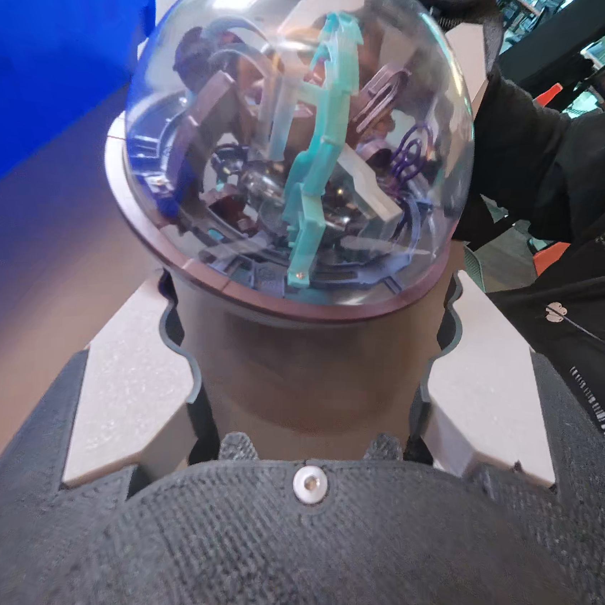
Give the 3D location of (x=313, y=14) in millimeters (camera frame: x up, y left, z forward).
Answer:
(85, -4, 80)

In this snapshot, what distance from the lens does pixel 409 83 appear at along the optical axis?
86 mm

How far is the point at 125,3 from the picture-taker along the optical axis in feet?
0.631

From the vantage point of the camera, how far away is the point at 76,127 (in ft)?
0.669

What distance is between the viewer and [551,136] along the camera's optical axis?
0.975 feet

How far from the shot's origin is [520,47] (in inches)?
35.10

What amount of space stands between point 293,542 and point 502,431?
0.049m

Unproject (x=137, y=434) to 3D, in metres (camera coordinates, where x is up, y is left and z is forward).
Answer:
(-0.027, 0.034, 0.064)

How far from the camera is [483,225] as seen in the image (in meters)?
0.338

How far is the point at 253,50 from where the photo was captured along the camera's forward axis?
0.078 m

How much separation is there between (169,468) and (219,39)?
4.51 inches

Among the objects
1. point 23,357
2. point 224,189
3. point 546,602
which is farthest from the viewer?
point 23,357

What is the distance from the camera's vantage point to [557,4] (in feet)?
9.137

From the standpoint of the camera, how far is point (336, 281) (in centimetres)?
9.2

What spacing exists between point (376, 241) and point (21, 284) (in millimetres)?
177

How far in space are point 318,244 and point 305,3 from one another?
71 mm

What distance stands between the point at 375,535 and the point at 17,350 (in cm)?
17.2

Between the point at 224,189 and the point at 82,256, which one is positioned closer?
the point at 224,189

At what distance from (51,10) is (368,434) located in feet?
0.957

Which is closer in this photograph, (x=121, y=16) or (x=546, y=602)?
(x=546, y=602)

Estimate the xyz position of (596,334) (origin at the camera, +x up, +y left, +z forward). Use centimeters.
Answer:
(-2.2, -21.7, 20.6)

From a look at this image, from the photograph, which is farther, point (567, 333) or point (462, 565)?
point (567, 333)

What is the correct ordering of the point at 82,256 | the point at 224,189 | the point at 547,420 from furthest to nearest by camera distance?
the point at 82,256 > the point at 224,189 > the point at 547,420
